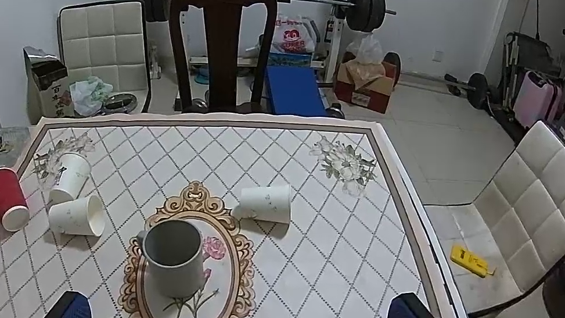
Looking at this photo, what's the depth of the mug located at column 171, row 247?
(A) 0.991 m
(B) 0.293 m
(C) 0.539 m
Answer:
(C)
Give me a length estimate for the mug located at column 171, row 247.
(A) 0.065 m
(B) 0.125 m
Answer:
(B)
Estimate how far from the lens the red paper cup is.
(A) 0.901 m
(B) 0.592 m
Answer:
(B)
Distance from the red paper cup located at column 3, row 195 to the mug located at column 171, row 247?
(A) 0.367 m
(B) 0.122 m
(C) 0.070 m
(D) 0.212 m
Answer:
(A)
